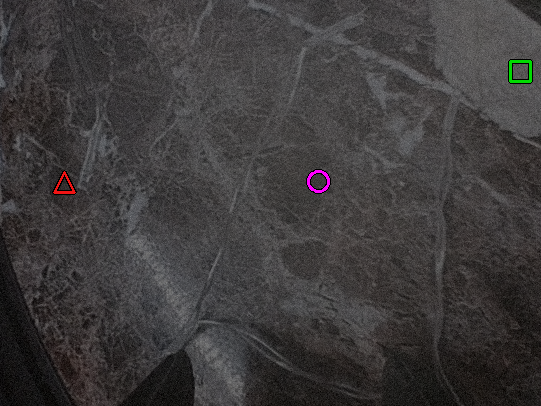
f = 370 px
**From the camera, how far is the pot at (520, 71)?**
97 millimetres.

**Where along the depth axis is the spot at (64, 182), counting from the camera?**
171 millimetres.

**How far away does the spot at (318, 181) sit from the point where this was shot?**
146 millimetres.

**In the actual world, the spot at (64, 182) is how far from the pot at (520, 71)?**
209 millimetres.

